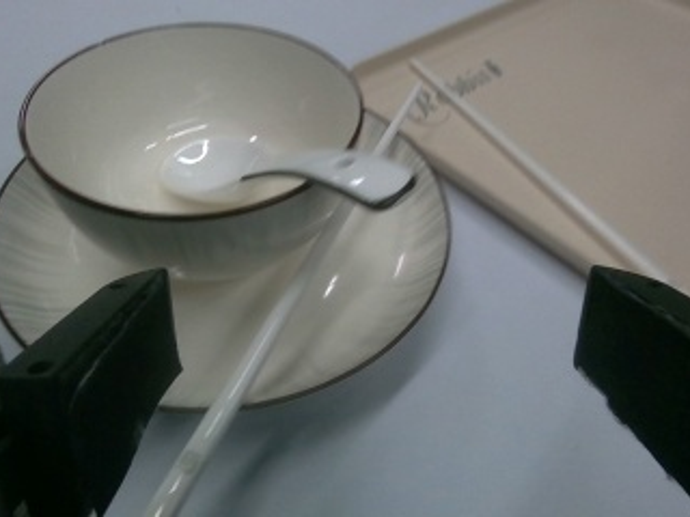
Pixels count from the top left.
Q: How far off is point 512,388 from whoever took this picture in mm?
A: From the lens, point 512,388 is about 189 millimetres away.
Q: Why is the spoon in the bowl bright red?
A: The spoon is not red; it is white.
Q: Next, the distance between the saucer at pixel 54,272 and point 152,341. [mm]
A: Measured in 3D, the distance from the saucer at pixel 54,272 to point 152,341 is 128 millimetres.
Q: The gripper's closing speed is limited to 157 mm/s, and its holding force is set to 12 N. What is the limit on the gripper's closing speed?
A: 157 mm/s
Q: Can you estimate how far point 156,128 is from point 512,388 in mm?
A: The estimated distance from point 156,128 to point 512,388 is 184 millimetres.
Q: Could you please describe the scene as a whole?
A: A cream bowl with a dark rim rests on a matching plate, and a white spoon lies in the bowl with its handle over the edge. One thin white stick lies across the plate, and another lies on a beige tray at the upper right. The items are on a pale surface, and two black gripper fingers appear at the lower left and right.
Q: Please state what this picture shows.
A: The picture shows a dark-rimmed bowl holding a white spoon, set on a matching plate beside a tray, with two thin white sticks and the black gripper fingers also in view.
